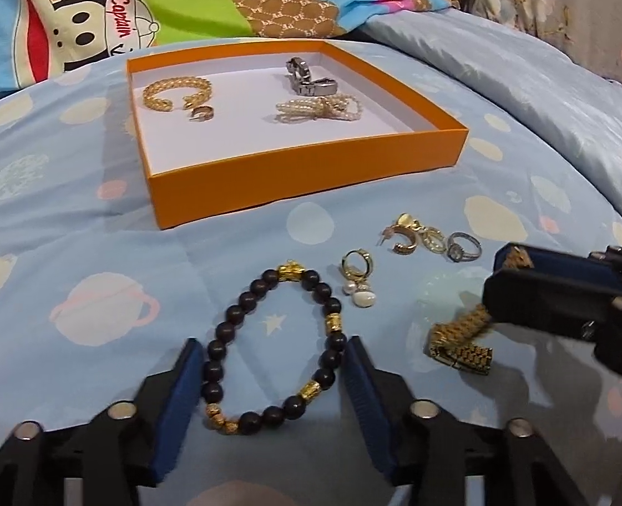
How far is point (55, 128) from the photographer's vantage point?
0.677 feet

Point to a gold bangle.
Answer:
(177, 92)

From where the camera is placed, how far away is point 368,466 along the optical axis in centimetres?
10.2

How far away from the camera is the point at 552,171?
0.271 m

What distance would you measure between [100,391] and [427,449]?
0.111 meters

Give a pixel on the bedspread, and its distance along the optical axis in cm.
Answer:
(22, 284), 12.1 cm

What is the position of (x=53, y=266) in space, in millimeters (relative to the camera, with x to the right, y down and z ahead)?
(-124, 6, 131)

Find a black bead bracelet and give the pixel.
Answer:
(272, 350)

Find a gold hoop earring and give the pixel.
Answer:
[405,239]

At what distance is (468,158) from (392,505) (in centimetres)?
24.3

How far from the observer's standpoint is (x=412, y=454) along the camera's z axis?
0.068 metres

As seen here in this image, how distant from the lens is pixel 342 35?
47.8 cm

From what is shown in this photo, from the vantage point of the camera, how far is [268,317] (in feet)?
0.442

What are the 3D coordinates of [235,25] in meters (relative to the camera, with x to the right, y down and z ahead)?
(-0.100, -0.331, 0.408)

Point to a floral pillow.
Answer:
(605, 6)

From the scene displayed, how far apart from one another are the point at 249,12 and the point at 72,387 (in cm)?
53.2

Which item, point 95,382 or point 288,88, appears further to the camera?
point 288,88

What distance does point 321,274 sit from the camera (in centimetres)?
15.3

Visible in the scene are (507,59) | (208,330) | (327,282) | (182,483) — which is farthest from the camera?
(507,59)

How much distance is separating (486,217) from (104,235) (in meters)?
0.223

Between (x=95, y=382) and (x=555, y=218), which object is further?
(x=555, y=218)

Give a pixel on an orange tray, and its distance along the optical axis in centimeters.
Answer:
(305, 173), 17.1 centimeters

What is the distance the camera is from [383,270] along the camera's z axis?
0.523ft
